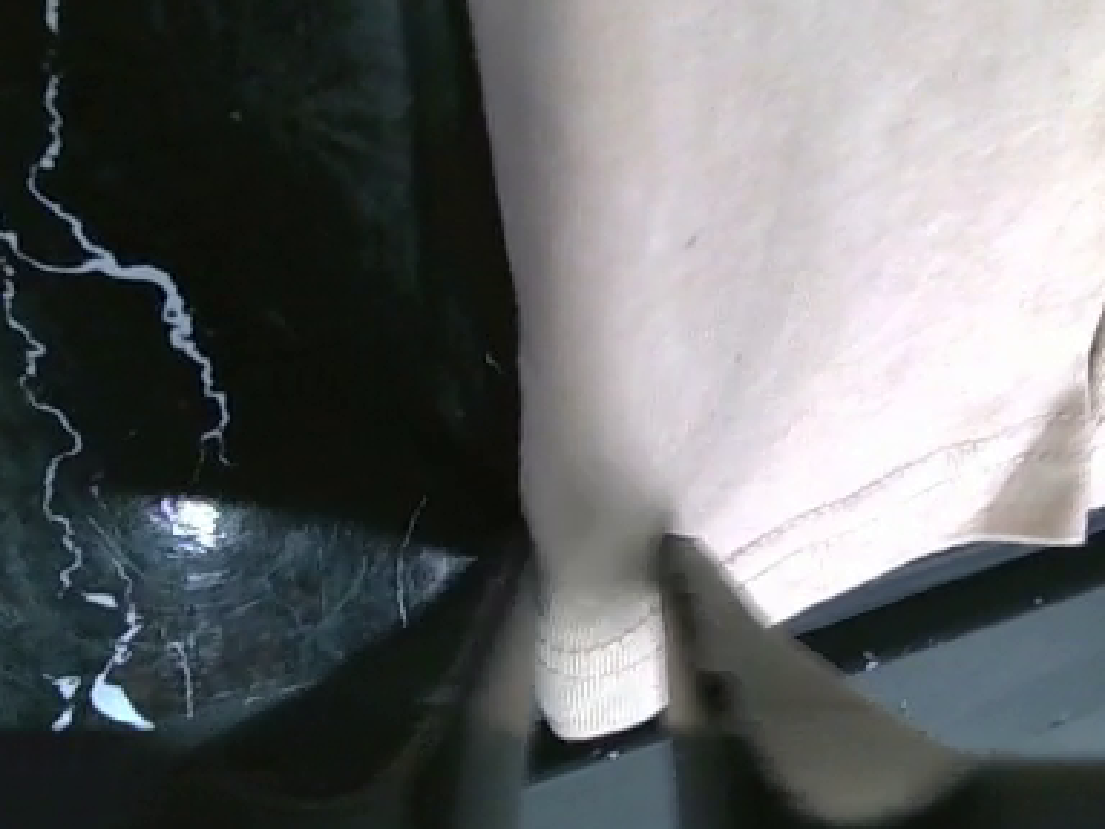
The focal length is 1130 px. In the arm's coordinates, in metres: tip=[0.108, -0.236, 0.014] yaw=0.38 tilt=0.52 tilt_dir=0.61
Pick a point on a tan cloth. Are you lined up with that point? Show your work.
Tan cloth: pixel (864, 12)
Going straight down, the gripper lands at: (594, 564)
Offset right in the image ≈ 0.032 m
Offset up in the image ≈ 0.069 m
Image right, in the arm's axes = (cos(yaw), sin(yaw)) = (cos(0.38), sin(0.38)) = (0.929, 0.371)
Image up, in the arm's axes = (-sin(yaw), cos(yaw)) = (-0.371, 0.929)
Move = offset right × image right + offset up × image up = 0.032 × (0.929, 0.371) + 0.069 × (-0.371, 0.929) = (0.004, 0.076) m
Goal = tip + move = (0.108, -0.236) + (0.004, 0.076) = (0.112, -0.160) m
Distance to move = √(0.004² + 0.076²) = 0.076 m
Lined up (within 0.02 m)? 0.076 ≥ 0.02, so no
